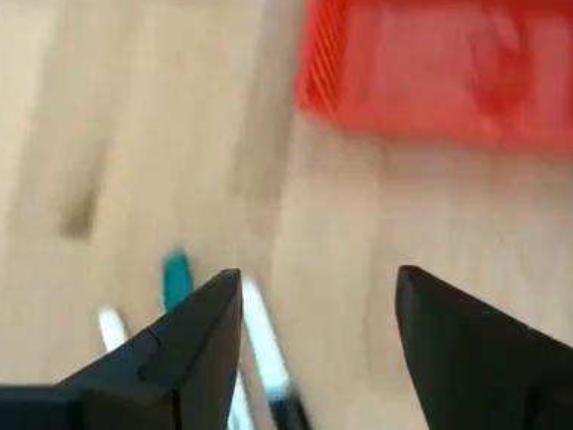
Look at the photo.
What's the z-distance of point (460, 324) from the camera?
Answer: 3.1 inches
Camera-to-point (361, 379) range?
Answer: 8.9 inches
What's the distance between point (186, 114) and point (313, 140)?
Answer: 2.6 inches
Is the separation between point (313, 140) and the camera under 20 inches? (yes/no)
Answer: yes
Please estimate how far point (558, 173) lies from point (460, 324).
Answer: 7.2 inches
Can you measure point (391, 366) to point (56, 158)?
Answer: 7.8 inches
